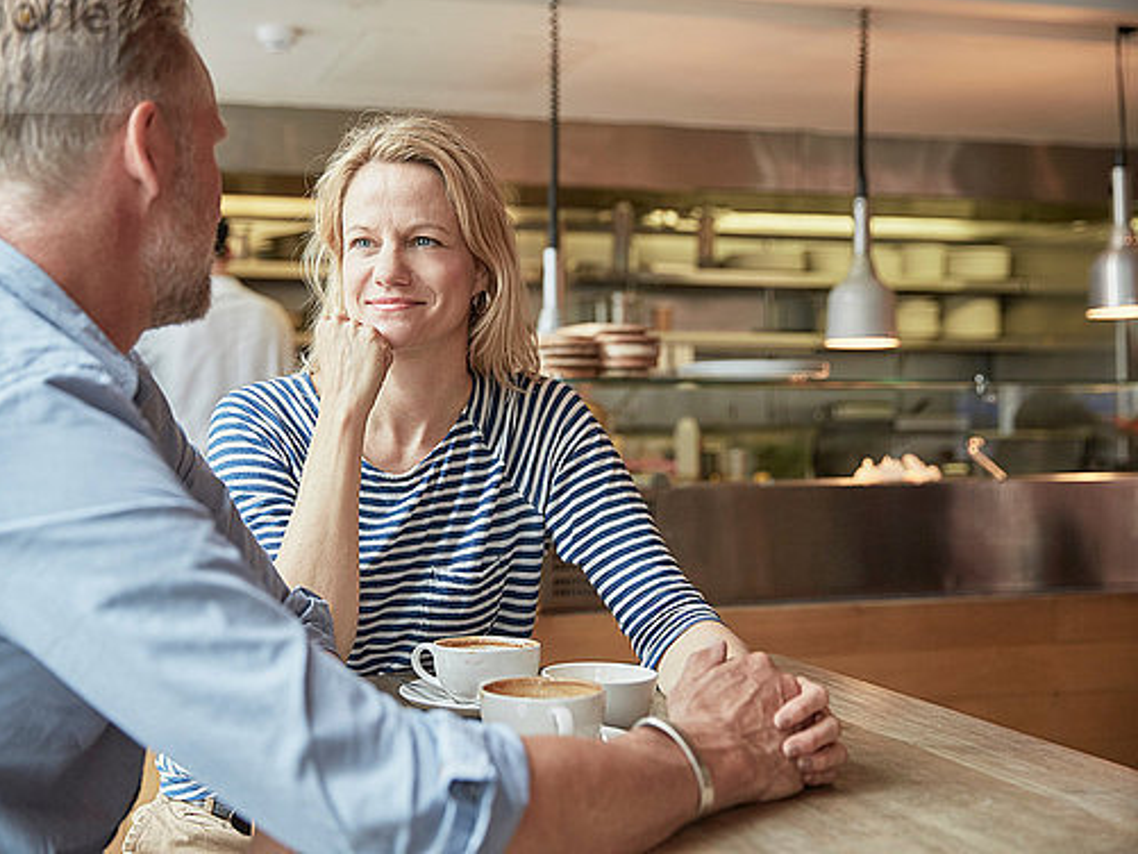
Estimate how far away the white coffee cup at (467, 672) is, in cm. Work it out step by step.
Opposite edges: (411, 668), (540, 668)
True size ≈ 12.1 cm
Apparent size = 540 − 411 = 129 px
Focal length ≈ 1310 px
Distance from the camera = focal length × true size ÷ apparent size = 1310 × 12.1 ÷ 129 = 122.9 cm
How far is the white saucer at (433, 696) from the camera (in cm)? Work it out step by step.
Opposite edges: (398, 686), (479, 712)
True size ≈ 8.2 cm
Apparent size = √((479 − 398)² + (712 − 686)²) = 85 px
Distance from the camera = focal length × true size ÷ apparent size = 1310 × 8.2 ÷ 85 = 126.4 cm
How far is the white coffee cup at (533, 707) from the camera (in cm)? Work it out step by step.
Opposite edges: (477, 702), (604, 708)
True size ≈ 10.0 cm
Apparent size = √((604 − 477)² + (708 − 702)²) = 127 px
Distance from the camera = focal length × true size ÷ apparent size = 1310 × 10.0 ÷ 127 = 103.1 cm
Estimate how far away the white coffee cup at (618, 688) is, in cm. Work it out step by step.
Opposite edges: (542, 675), (658, 691)
True size ≈ 10.4 cm
Apparent size = √((658 − 542)² + (691 − 675)²) = 117 px
Distance from the camera = focal length × true size ÷ apparent size = 1310 × 10.4 ÷ 117 = 116.4 cm
